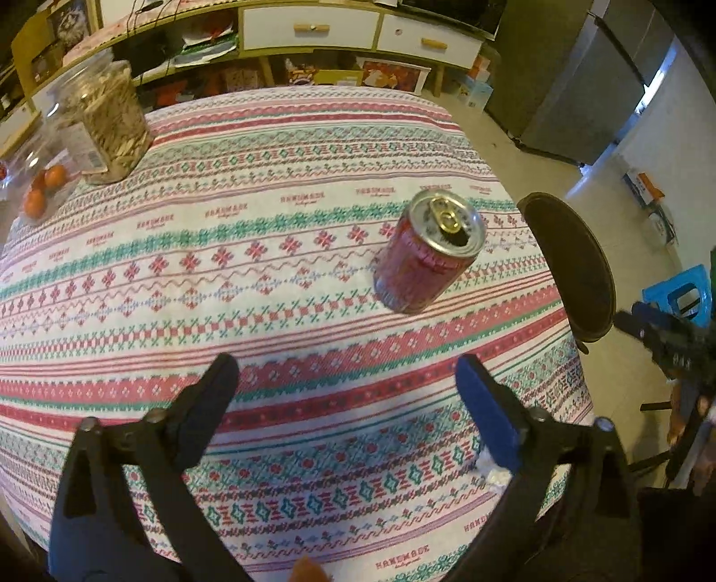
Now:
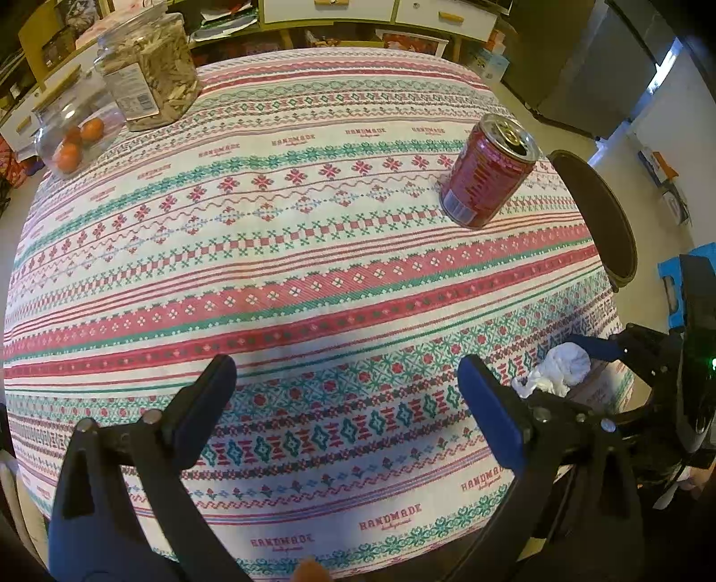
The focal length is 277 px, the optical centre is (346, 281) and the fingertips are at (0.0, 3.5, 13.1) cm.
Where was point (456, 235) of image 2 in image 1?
[387, 324]
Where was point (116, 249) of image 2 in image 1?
[68, 317]
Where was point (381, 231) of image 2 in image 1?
[301, 324]
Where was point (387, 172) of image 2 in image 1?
[317, 250]
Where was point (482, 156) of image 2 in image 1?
[407, 251]
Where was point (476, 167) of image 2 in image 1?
[402, 261]
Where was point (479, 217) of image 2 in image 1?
[415, 303]
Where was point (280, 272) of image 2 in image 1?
[201, 364]
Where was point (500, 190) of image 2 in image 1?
[435, 281]
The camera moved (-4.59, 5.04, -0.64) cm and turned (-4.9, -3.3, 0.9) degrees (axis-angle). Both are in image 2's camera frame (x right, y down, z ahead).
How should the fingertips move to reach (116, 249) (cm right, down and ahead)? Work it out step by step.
Same point in image 1: (68, 317)
Lens distortion: too large to triangulate
Estimated depth ≈ 17.2 cm
Right of the camera ≈ -19.4 cm
Down from the camera ≈ -2.7 cm
From the fingertips = (right, down, depth) - fingertips = (-19.4, -2.7, 17.2) - (0.0, 3.5, 13.1) = (-19.4, -6.2, 4.1) cm
Between the fingers? no
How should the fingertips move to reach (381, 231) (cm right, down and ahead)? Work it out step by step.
Same point in image 1: (301, 324)
Lens distortion: small
Corrected for the turn = (301, 324) rotated by (4.9, 3.3, -0.9) degrees = (318, 300)
Disparity in y = 300 - 231 = 69 px
Pixels from centre = 300 - 281 = 19 px
Depth = (focal length * move down - pixels from centre * move ahead) / disparity = (277 * 5.04 - 19 * (-0.64)) / 69 = (1396.08 - (-12.16)) / 69 = 1408.24 / 69 = 20.4 cm
Right of the camera = (x - centre x) * depth / focal length = (381 - 346) * 20.4 / 277 = 2.6 cm
Down from the camera = (y - centre y) * depth / focal length = (231 - 281) * 20.4 / 277 = -3.7 cm
From the fingertips = (right, down, depth) - fingertips = (2.6, -3.7, 20.4) - (0.0, 3.5, 13.1) = (2.6, -7.2, 7.3) cm
Between the fingers? no
